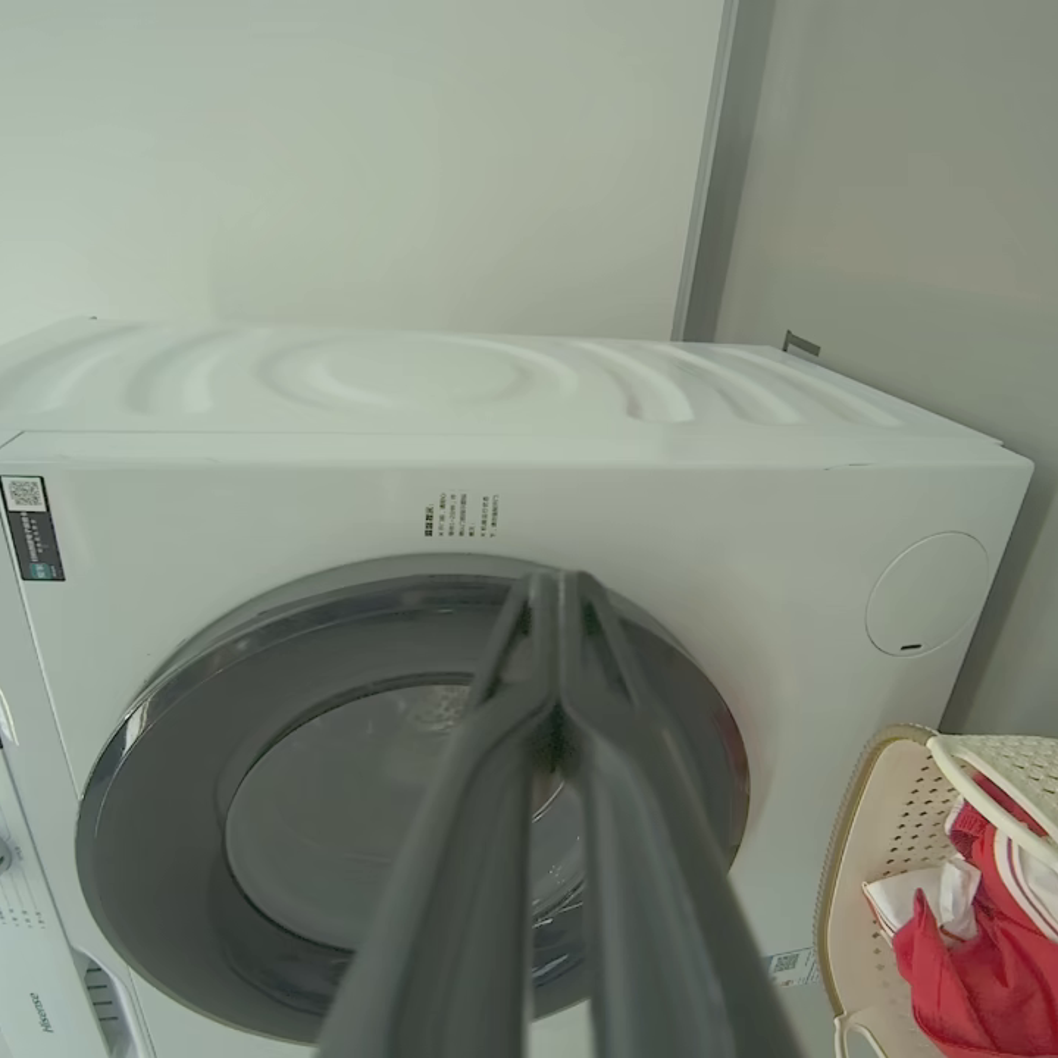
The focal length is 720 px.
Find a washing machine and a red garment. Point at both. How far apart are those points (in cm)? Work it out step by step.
Washing machine: pixel (175, 538), depth ≈ 41.0 cm
Red garment: pixel (1005, 1001), depth ≈ 43.6 cm
Offset across the image ≈ 57.6 cm
Depth offset = 43.6 − 41.0 = 2.6 cm
Straight-line distance = √(offset across the image² + depth offset²) = √(57.6² + 2.6²) = 57.7 cm
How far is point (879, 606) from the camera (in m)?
0.49
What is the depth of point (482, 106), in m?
0.82
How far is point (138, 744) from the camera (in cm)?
41.5
